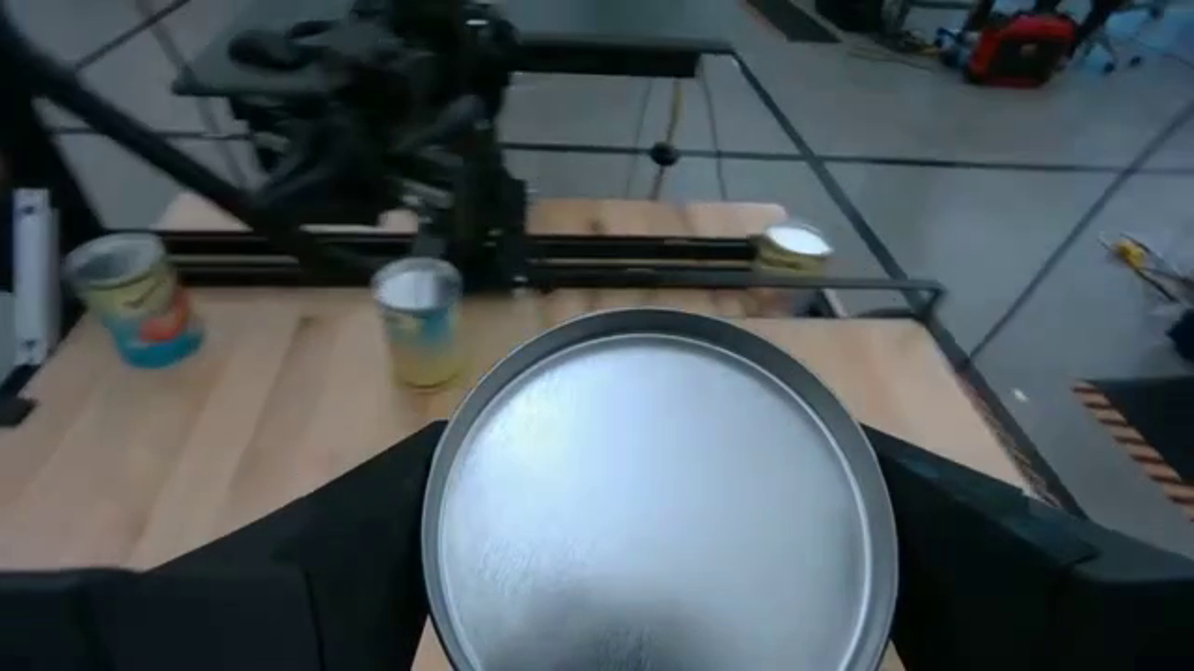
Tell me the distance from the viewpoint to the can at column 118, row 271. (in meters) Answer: The range from the camera to the can at column 118, row 271 is 0.472 meters.
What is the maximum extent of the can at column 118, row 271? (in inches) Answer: The real-world length of the can at column 118, row 271 comes to approximately 4.5 inches.
